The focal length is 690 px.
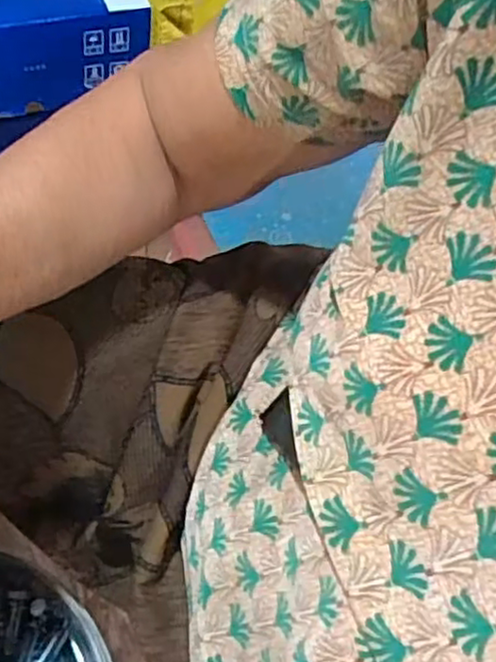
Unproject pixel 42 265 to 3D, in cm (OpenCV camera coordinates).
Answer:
(-10.5, -3.3, 33.2)

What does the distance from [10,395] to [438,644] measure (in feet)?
0.846

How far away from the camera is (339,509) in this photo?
0.291 meters

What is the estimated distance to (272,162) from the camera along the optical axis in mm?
354

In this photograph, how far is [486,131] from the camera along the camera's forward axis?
239 mm

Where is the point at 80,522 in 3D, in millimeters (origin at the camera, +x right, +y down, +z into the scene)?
(-126, 140, 496)

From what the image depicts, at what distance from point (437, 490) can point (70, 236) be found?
202mm

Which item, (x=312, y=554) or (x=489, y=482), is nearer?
(x=489, y=482)

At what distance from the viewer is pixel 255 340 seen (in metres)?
0.431

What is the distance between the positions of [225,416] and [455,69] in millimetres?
226

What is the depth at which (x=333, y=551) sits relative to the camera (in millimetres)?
288

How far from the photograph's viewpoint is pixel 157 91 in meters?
0.342

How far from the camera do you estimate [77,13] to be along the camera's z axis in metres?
0.728

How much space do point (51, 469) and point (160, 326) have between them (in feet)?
0.412

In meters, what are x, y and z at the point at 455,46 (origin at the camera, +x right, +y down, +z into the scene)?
(0.063, -0.091, 0.230)

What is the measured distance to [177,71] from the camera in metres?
0.334

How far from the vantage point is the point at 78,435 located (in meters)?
0.427

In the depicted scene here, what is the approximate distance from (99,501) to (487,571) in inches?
11.80

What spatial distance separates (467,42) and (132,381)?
0.863 feet
